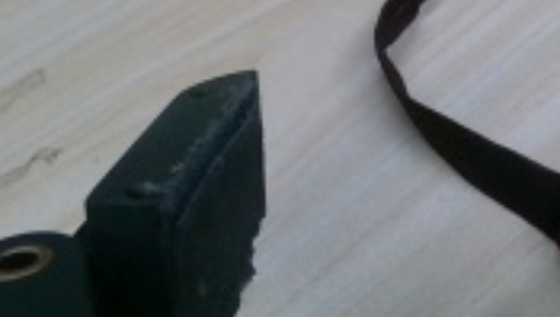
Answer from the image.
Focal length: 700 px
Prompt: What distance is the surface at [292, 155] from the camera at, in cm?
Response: 18.1

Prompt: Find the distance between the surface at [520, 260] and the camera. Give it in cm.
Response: 15.6

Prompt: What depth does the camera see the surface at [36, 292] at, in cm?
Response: 7.0

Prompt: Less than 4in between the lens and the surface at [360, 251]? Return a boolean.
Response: False

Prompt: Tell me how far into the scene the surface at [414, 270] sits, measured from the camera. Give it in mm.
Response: 161

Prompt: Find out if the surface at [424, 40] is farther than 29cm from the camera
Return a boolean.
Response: False

